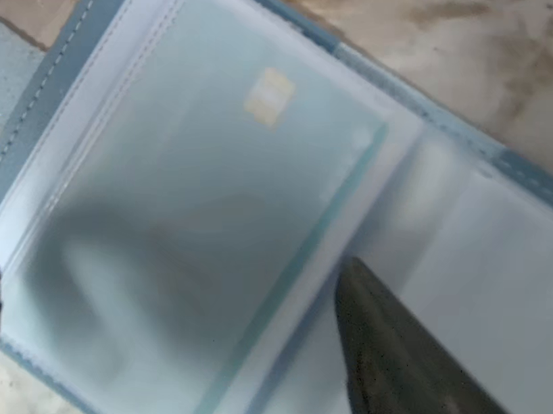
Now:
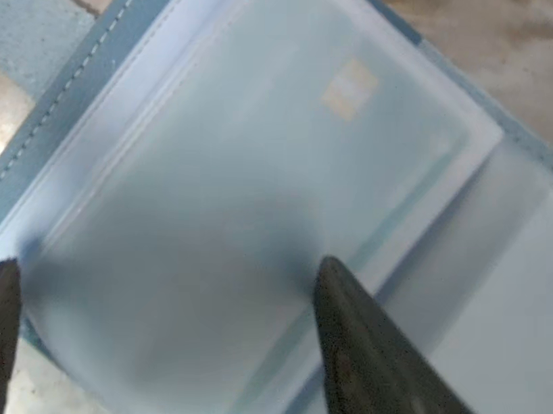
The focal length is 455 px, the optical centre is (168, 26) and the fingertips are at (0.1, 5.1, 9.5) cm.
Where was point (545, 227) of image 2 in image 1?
[473, 207]
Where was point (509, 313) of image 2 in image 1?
[450, 292]
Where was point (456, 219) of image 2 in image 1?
[391, 205]
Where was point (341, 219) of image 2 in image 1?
[280, 216]
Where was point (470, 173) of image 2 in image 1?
[396, 163]
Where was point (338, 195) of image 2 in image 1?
[272, 194]
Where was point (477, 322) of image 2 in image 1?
[421, 303]
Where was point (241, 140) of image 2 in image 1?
[176, 151]
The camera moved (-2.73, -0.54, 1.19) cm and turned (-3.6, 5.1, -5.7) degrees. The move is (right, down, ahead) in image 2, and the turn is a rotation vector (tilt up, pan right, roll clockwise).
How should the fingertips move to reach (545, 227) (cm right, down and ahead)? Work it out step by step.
Same point in image 1: (473, 207)
Lens distortion: small
Corrected for the turn = (473, 207) rotated by (3.6, -5.1, 5.7) degrees = (395, 192)
Shift in x = 395 − 545 = -150 px
Pixels from centre = 395 − 168 = 227 px
Depth = (focal length × move right − pixels from centre × move ahead) ÷ shift = (455 × (-2.73) − 227 × 1.19) ÷ (-150) = (-1242.15 − 270.13) ÷ (-150) = -1512.28 ÷ (-150) = 10.1 cm
Right of the camera ≈ 8.4 cm
Down from the camera ≈ 4.2 cm
From the fingertips = (right, down, depth) − fingertips = (8.4, 4.2, 10.1) − (0.1, 5.1, 9.5) = (8.3, -0.9, 0.6) cm
If I closed now, would that point be between the fingertips? no
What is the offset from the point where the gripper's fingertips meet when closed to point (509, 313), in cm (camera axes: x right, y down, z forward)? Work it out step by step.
Same point in image 1: (450, 292)
Lens distortion: small
Corrected for the turn = (450, 292) rotated by (3.6, -5.1, 5.7) degrees = (365, 266)
Shift in x = 365 − 509 = -144 px
Pixels from centre = 365 − 168 = 197 px
Depth = (focal length × move right − pixels from centre × move ahead) ÷ shift = (455 × (-2.73) − 197 × 1.19) ÷ (-144) = (-1242.15 − 234.43) ÷ (-144) = -1476.58 ÷ (-144) = 10.3 cm
Right of the camera ≈ 7.8 cm
Down from the camera ≈ 6.1 cm
From the fingertips = (right, down, depth) − fingertips = (7.8, 6.1, 10.3) − (0.1, 5.1, 9.5) = (7.7, 1.0, 0.8) cm
If I closed now, would that point be between the fingertips? no
